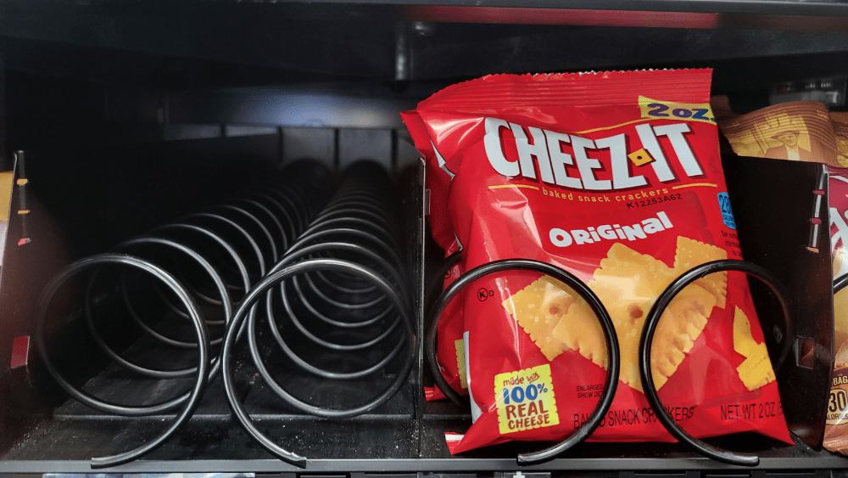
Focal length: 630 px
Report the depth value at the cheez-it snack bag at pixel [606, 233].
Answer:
27.7 centimetres
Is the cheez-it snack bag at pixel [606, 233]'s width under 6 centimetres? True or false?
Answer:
false
